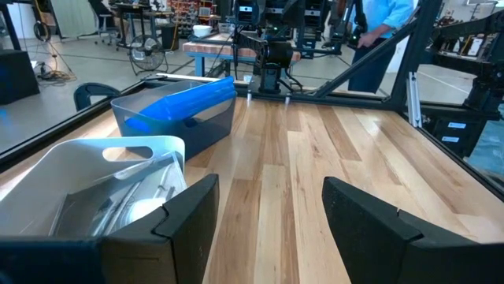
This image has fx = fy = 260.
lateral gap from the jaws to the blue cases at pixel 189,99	11.4 cm to the left
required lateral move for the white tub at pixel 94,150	Left
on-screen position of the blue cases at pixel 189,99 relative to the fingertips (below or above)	Above
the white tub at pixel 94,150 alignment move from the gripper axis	20.2 cm to the left; 5.5 cm down
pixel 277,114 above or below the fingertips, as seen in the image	Above
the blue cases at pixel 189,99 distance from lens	40.7 cm
